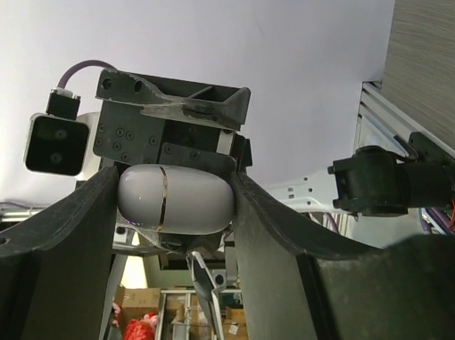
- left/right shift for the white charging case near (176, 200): right by 0.1 cm
